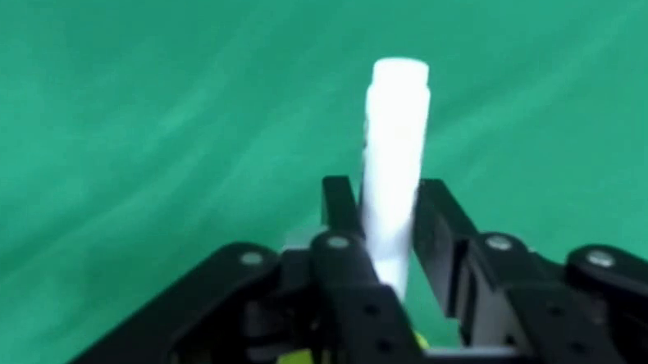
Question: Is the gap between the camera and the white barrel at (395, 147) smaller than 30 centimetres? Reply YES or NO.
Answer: YES.

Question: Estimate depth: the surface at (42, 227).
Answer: 27.0 centimetres.

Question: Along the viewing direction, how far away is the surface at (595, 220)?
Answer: 30.9 centimetres.

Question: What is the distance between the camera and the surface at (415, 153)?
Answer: 15.6 centimetres.

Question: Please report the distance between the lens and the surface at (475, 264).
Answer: 12.7 centimetres.

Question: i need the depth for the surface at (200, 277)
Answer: 11.4 centimetres.

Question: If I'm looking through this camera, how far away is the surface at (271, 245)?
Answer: 28.3 centimetres.

